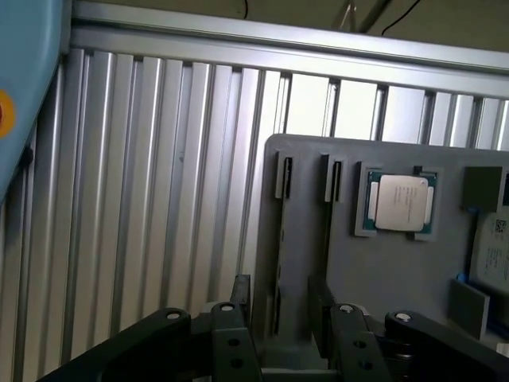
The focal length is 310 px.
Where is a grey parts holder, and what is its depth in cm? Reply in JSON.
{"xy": [386, 270], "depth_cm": 25.4}
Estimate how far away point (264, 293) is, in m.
0.259
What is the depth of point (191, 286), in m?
0.261
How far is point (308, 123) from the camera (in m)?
0.253
